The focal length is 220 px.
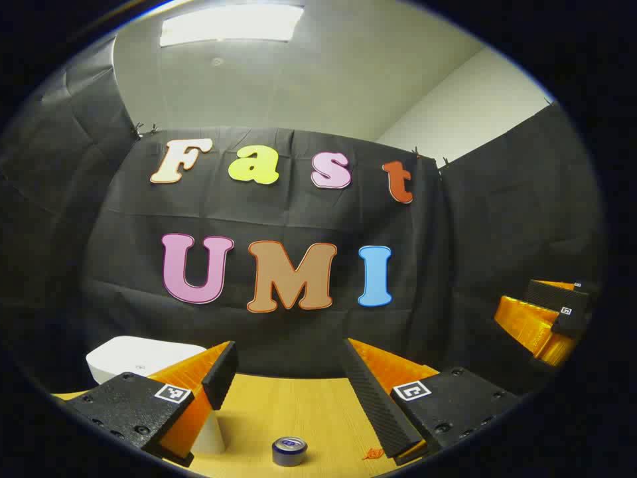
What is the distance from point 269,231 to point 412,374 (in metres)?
0.734

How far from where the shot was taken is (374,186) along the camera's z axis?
0.910 m

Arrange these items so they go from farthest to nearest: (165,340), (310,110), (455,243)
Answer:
1. (310,110)
2. (455,243)
3. (165,340)

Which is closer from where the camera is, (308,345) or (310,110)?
(308,345)

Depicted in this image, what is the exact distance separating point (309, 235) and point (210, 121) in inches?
80.28

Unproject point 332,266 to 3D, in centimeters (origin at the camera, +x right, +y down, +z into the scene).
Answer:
(5.6, 11.9, 79.1)

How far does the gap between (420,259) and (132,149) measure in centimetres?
156.5

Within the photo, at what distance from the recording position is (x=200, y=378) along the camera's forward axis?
7.7 cm

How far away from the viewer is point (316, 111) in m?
1.746

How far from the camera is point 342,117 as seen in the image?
5.914ft

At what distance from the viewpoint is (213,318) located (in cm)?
65.7

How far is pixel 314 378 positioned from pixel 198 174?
111.7cm

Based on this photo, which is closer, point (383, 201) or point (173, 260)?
point (173, 260)

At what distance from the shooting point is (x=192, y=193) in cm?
74.2

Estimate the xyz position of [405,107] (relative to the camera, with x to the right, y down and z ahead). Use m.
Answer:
(0.891, -1.410, 1.516)

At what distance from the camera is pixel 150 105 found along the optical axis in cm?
124.6

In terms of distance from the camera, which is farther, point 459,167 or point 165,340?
point 459,167

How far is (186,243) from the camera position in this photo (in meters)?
0.683

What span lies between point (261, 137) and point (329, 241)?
66.7 centimetres

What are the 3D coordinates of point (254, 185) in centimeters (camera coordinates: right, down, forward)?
(-26.2, -25.5, 81.8)

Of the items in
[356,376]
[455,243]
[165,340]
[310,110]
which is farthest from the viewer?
[310,110]

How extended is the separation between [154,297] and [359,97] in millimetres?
2254

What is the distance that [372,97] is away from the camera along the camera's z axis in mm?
1487
